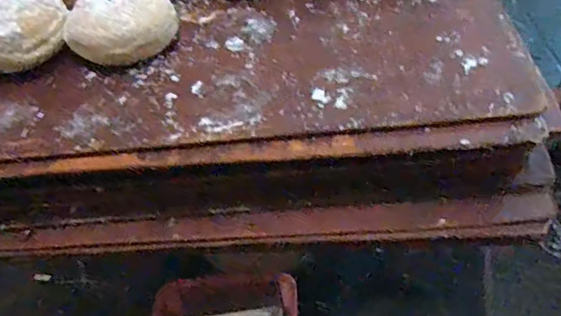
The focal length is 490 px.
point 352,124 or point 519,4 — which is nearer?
point 352,124

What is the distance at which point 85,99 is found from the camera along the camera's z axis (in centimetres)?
39.7

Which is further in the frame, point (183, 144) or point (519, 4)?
point (519, 4)

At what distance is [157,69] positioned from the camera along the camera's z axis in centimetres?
41.4

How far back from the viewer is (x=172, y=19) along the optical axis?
0.42 m

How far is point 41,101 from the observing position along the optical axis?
0.40 meters

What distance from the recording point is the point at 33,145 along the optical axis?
1.226 ft

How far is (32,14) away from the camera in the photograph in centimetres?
40.7

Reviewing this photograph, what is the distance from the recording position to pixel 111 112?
0.39 meters

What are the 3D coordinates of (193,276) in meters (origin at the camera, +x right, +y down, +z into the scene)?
(-0.117, 0.160, 0.690)

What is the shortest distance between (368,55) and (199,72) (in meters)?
0.14

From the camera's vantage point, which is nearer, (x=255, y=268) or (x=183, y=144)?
(x=183, y=144)

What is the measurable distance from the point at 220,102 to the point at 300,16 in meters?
0.12

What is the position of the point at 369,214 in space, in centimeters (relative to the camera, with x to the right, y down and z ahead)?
(9.0, 5.7, 49.5)

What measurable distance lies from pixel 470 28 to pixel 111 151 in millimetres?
314

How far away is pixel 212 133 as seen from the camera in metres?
0.36

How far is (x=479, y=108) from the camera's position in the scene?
35.2 centimetres

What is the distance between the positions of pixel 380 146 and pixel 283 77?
0.330 ft

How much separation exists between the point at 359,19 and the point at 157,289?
0.45 meters

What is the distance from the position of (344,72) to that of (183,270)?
1.347 feet

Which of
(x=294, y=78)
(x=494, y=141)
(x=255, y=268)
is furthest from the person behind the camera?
(x=255, y=268)

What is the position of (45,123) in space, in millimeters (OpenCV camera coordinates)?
(-176, -27, 386)

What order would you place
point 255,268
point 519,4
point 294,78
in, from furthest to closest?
point 519,4 > point 255,268 > point 294,78
